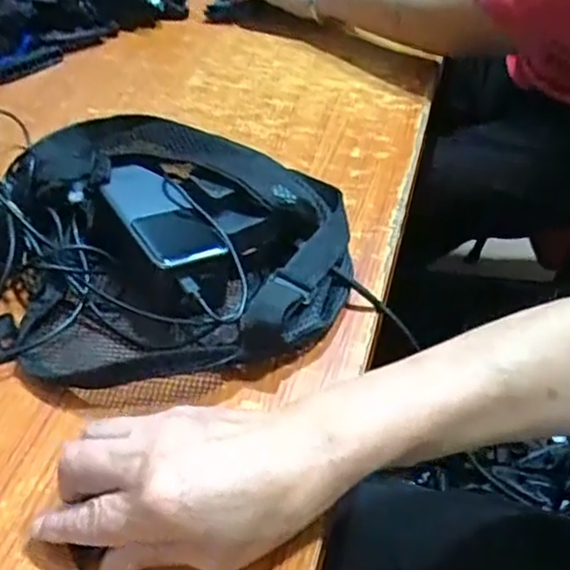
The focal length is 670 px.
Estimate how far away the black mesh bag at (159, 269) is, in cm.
48.3
